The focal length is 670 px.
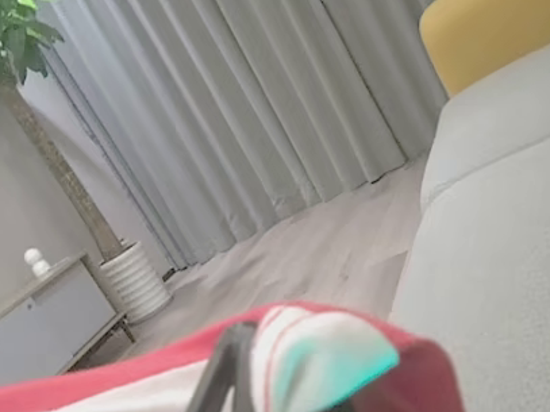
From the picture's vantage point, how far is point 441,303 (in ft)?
2.860

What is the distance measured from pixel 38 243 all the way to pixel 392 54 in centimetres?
205.6

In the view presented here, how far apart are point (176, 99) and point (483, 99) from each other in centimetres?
225.9

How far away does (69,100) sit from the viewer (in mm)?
4119

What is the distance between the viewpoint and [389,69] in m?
3.546

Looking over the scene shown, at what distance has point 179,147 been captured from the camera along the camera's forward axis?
401.6 centimetres

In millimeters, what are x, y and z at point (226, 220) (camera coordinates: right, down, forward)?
(-296, 95, 4070)

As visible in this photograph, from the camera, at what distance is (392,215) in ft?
9.296

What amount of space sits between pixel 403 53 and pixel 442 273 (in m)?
2.714

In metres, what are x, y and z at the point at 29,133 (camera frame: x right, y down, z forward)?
(-1.254, -0.367, 3.446)

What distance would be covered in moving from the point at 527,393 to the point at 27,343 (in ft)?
7.814

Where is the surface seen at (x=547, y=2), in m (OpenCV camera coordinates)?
(0.936, -0.693, 2.392)

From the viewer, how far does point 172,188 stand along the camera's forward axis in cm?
410.8

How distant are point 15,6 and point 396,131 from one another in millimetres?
1977

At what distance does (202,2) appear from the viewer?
3717 millimetres

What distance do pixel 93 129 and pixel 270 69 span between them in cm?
118.7

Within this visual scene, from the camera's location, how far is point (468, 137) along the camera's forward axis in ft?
5.466

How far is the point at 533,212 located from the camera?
984 millimetres
